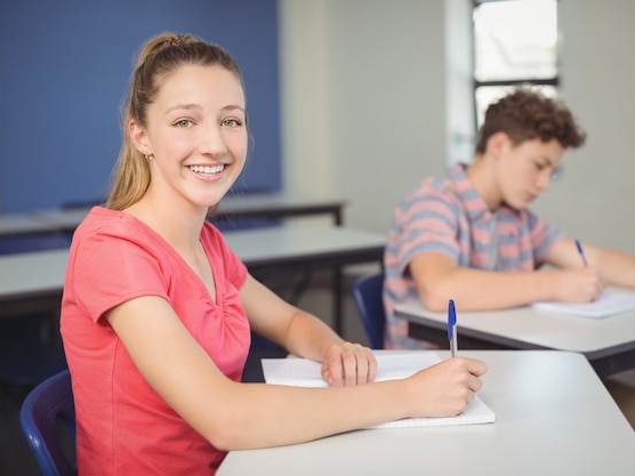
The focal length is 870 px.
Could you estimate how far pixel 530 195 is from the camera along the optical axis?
241cm

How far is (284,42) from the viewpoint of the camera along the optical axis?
642cm

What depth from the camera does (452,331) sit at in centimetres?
146

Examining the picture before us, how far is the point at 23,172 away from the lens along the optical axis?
5.37 metres

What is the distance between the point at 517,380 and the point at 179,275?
2.05 feet

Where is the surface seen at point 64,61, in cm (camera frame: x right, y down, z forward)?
(-157, -110, 545)

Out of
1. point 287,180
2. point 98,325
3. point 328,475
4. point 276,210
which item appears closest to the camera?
point 328,475

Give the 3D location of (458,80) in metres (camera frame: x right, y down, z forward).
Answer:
(0.95, -1.07, 5.89)

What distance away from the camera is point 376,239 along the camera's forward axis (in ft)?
12.6

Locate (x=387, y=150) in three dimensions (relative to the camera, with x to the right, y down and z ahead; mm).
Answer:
(498, -623, 6177)

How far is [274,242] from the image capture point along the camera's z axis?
3.77 m

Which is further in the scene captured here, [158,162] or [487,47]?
[487,47]

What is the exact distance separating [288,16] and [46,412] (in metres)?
5.33

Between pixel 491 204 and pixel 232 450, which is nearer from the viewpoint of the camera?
pixel 232 450

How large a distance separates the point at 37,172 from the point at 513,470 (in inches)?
188

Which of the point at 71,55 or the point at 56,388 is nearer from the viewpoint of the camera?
the point at 56,388

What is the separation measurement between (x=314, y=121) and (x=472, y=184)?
4232 mm

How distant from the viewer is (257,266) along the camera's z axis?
3.40 m

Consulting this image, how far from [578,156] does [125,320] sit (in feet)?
14.7

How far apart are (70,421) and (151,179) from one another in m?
0.48

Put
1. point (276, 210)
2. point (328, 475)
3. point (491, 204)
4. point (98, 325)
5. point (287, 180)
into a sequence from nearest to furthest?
1. point (328, 475)
2. point (98, 325)
3. point (491, 204)
4. point (276, 210)
5. point (287, 180)

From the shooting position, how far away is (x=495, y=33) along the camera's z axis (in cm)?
585

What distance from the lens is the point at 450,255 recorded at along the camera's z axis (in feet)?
7.29
